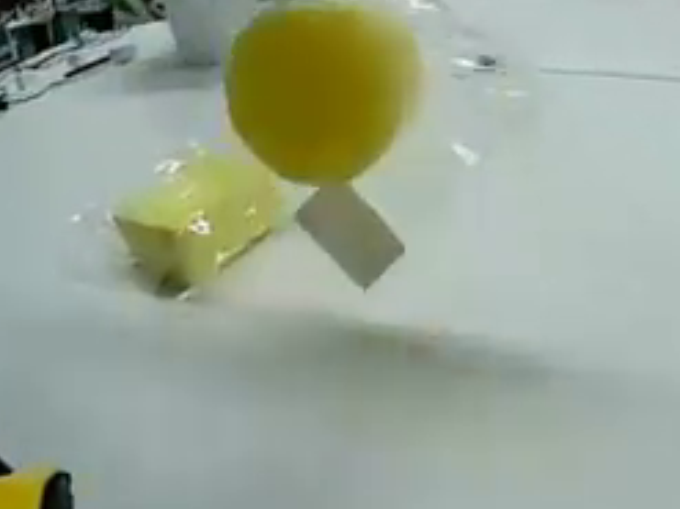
- In a depth map coloured red for near and blue for far, would the yellow silicone block at [207, 210] be bluer than the round yellow block at [326, 72]?
= yes
- If I flick the yellow silicone block at [207, 210] sideways toward whichever left-or-right border of the image is closest, does it go left or right?
= left
- Imagine wiping the image blank with a sideways stroke beginning at the right border. Does the yellow silicone block at [207, 210] vanish ahead of the centre point?
= no
- If a depth image from this camera shows near things brighter, would the round yellow block at [326, 72] appear brighter than the yellow silicone block at [207, 210]?
= yes
